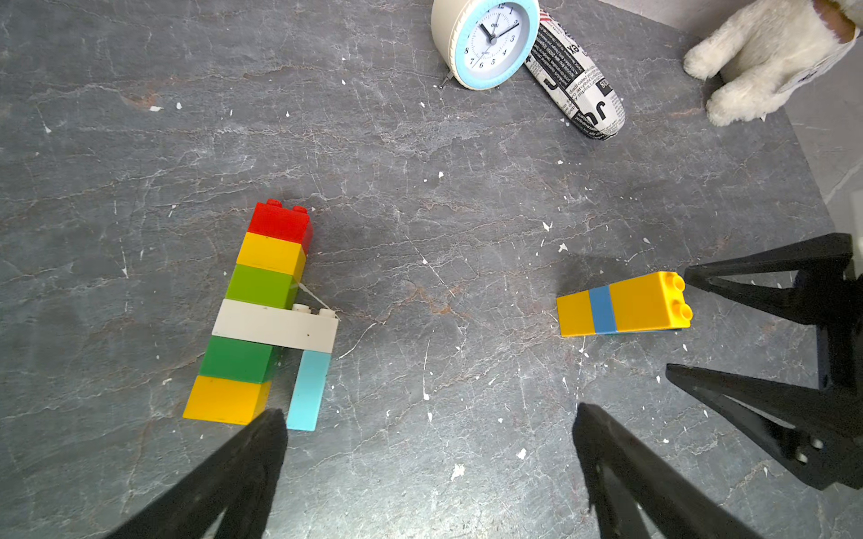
Q: Suppose a hand passes sideways just in front of the lens, blocking the striped lego column at pixel 639,304 earlier than the yellow lego brick at pixel 223,401. From which side, right or left, did it enter?
A: Right
Q: Starting at the striped lego column at pixel 639,304 and applying the offset to the yellow lego brick at pixel 223,401 twice, on which side of the yellow lego brick at pixel 223,401 do you land, left or right?
A: Left
